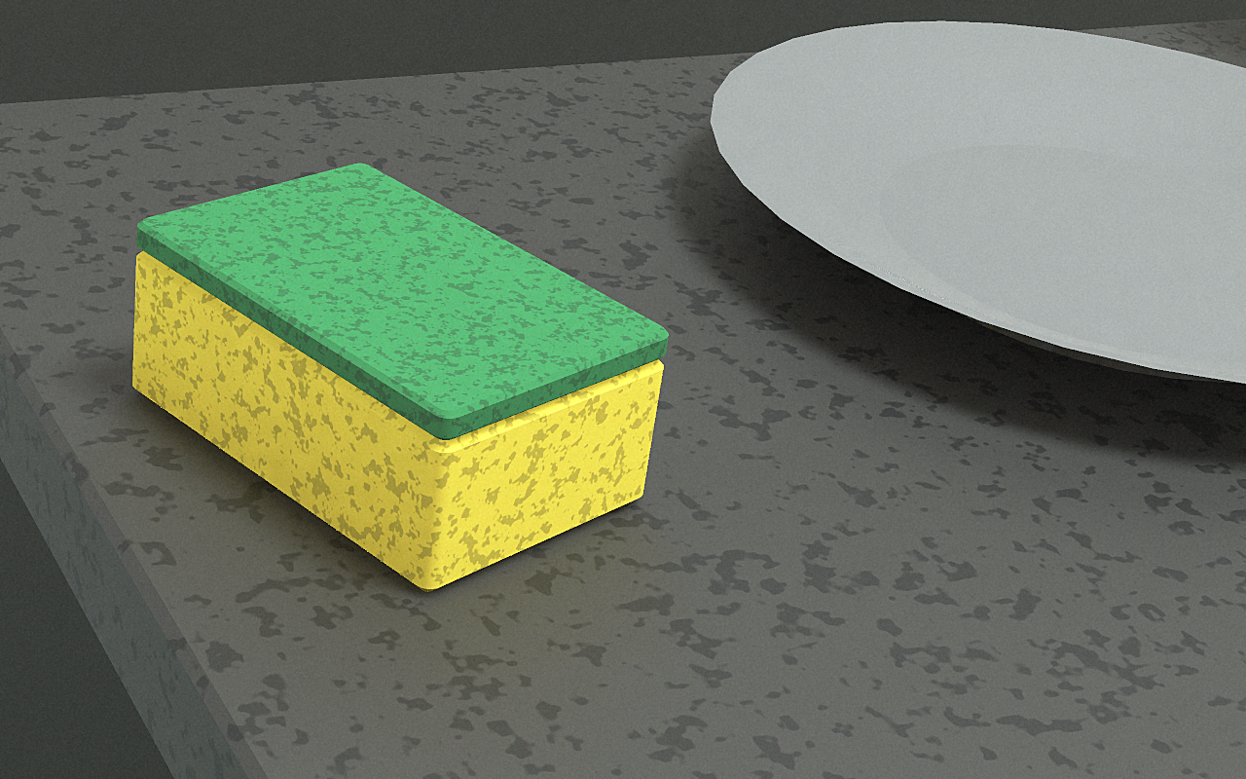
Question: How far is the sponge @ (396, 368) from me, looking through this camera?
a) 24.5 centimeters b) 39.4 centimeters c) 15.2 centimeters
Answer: b

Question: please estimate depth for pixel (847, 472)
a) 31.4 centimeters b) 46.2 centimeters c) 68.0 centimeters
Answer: b

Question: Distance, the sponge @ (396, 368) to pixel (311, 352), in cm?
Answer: 1.9 centimeters

